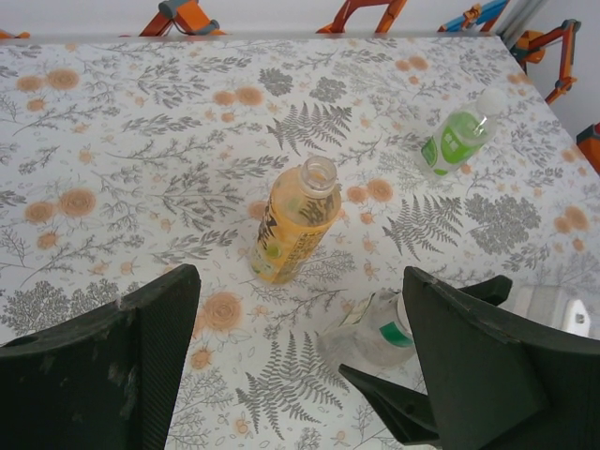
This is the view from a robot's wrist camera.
### Cutting a taut straight cable from the camera to each object, which object, the yellow bottle located at (305,201) or the green bottle located at (470,127), gets the shorter cable?
Options: the yellow bottle | the green bottle
the yellow bottle

### Looking from the camera, on which side of the green bottle located at (470,127) would you fail to find the yellow bottle located at (305,201), left or right?
Options: right | left
right

### If the photo is rotated 90 degrees clockwise, which ends up farther left: the white cap located at (492,98) or the yellow bottle located at (305,201)?
Options: the yellow bottle | the white cap
the yellow bottle

### If a sheet slid horizontally across the camera's lens and covered the yellow bottle located at (305,201) before the green bottle located at (470,127), which side did it come in from, right or left?
Options: left | right
left

### Holding which one near the lens would still let the robot see more of the scene, the white cap located at (492,98) or the green bottle located at (470,127)?
Options: the white cap | the green bottle
the white cap

### If the lens is focused on the white cap located at (492,98), should I tell the photographer to turn the focus farther or nearer to sharpen the yellow bottle located at (305,201)?
Options: farther | nearer
nearer

